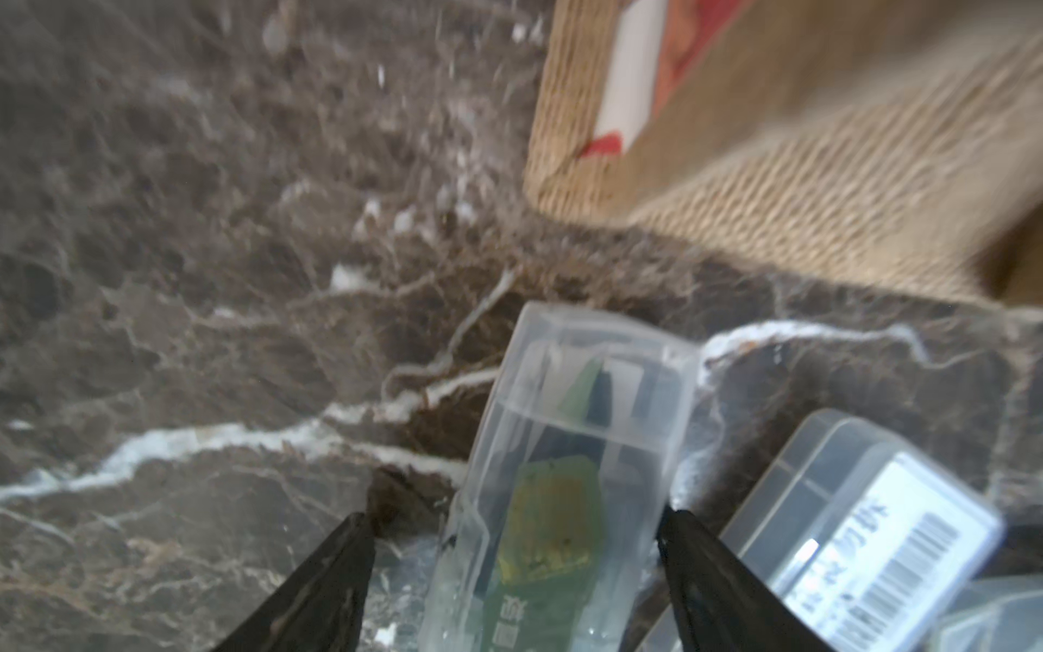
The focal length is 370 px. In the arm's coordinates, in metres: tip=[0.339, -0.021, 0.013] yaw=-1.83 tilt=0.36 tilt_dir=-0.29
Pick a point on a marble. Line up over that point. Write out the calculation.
Marble: at (280, 252)
Spot straight below the gripper: (517, 524)
Offset right in the picture ≈ -0.058 m
Offset up in the picture ≈ 0.068 m
Picture right, in the arm's axes = (cos(yaw), sin(yaw)) = (cos(-1.83), sin(-1.83)) = (-0.256, -0.967)
Picture up, in the arm's axes = (-sin(yaw), cos(yaw)) = (0.967, -0.256)
Move = offset right * picture right + offset up * picture up = -0.058 * (-0.256, -0.967) + 0.068 * (0.967, -0.256) = (0.081, 0.039) m
Target = tip + move = (0.339, -0.021) + (0.081, 0.039) = (0.420, 0.018) m
Length of the move = sqrt(0.081^2 + 0.039^2) = 0.090 m
Lined up before moving (within 0.02 m)? 0.090 >= 0.02, so no
